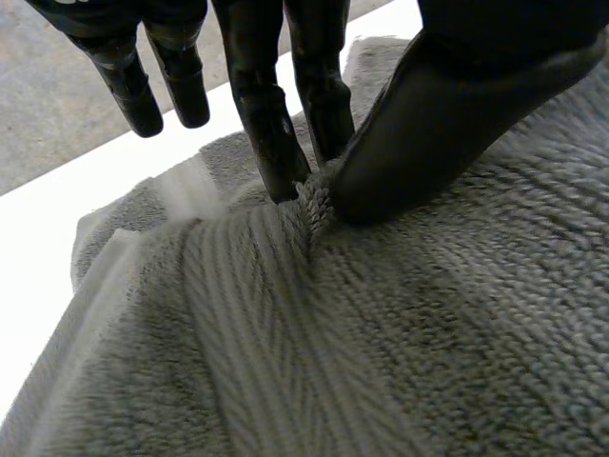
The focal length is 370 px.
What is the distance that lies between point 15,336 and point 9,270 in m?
0.102

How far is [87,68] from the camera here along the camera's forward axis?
1.612 ft

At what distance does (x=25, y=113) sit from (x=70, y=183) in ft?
0.433

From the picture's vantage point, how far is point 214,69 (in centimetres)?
56.3

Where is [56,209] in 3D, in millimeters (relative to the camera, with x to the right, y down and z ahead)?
(-260, -23, 387)

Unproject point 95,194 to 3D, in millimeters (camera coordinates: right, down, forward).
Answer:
(-217, -38, 384)

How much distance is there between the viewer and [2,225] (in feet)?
1.338

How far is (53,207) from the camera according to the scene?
0.397 metres

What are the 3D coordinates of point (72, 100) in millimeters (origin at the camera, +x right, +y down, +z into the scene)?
(-314, -177, 499)

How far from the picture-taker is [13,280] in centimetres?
29.5

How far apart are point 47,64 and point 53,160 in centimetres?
12.5

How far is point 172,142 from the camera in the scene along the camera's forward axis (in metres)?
0.436

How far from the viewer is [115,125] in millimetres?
534

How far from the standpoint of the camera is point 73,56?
48.1cm

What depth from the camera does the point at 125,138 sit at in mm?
522
